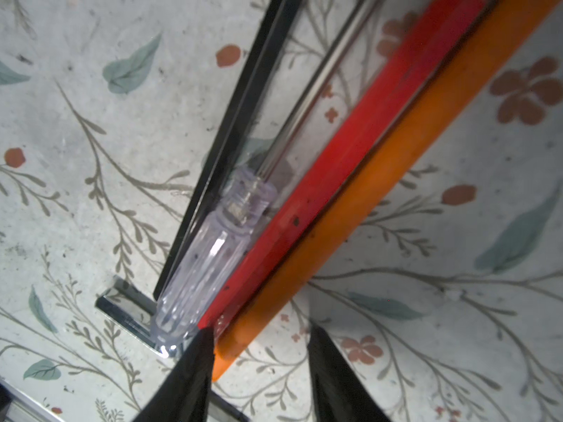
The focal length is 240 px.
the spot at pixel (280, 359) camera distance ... 10.9 centimeters
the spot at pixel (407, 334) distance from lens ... 9.8 centimeters
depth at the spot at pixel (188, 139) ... 8.1 centimeters
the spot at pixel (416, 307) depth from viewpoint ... 9.3 centimeters
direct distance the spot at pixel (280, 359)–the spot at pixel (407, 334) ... 5.4 centimeters
